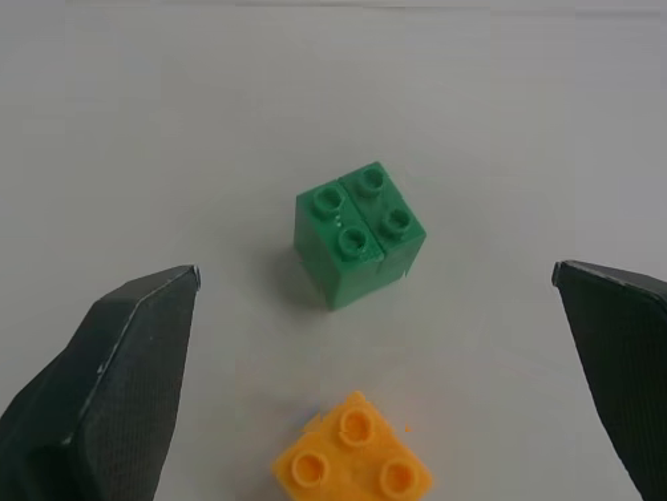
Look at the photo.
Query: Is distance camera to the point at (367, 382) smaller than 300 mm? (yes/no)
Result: Yes.
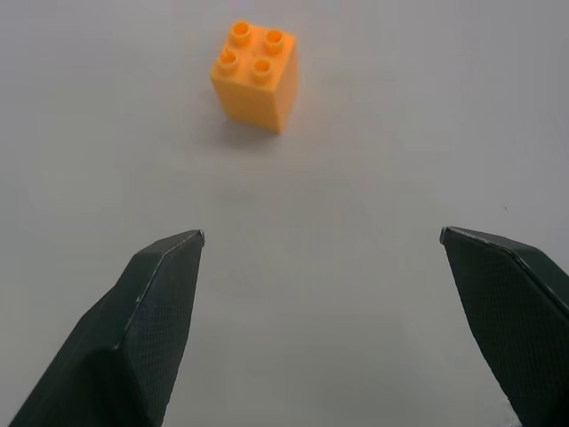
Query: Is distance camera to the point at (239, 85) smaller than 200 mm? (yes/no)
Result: Yes.
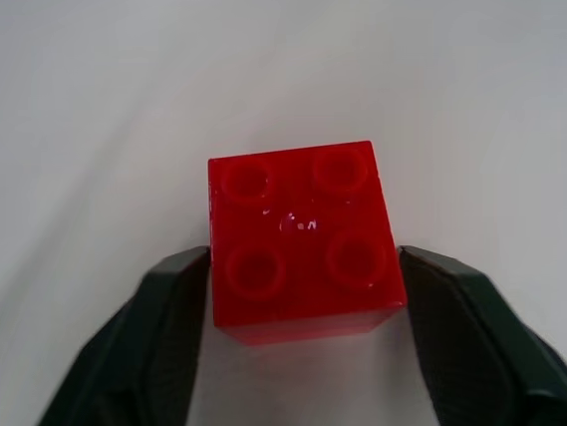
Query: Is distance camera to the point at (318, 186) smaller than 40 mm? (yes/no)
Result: No.
